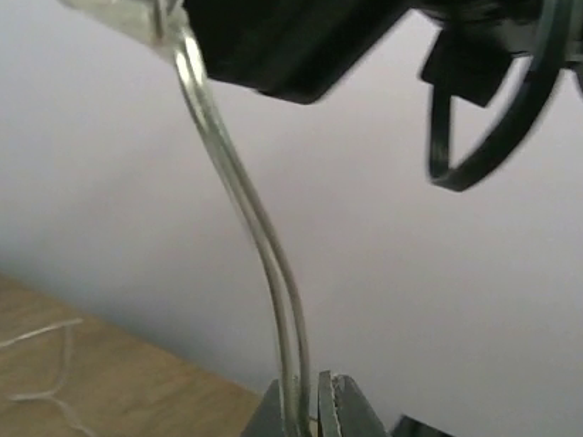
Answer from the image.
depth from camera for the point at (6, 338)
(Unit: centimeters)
54.2 cm or so.
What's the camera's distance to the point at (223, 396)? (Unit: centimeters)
The point at (223, 396) sits about 54.0 cm away.
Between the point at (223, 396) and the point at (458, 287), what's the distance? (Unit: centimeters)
About 24.9 cm, straight-line.
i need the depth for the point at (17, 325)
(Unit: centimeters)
Somewhere near 56.7 cm.
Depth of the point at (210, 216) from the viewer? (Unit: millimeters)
Looks like 609 mm.
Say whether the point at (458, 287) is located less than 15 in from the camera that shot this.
nope
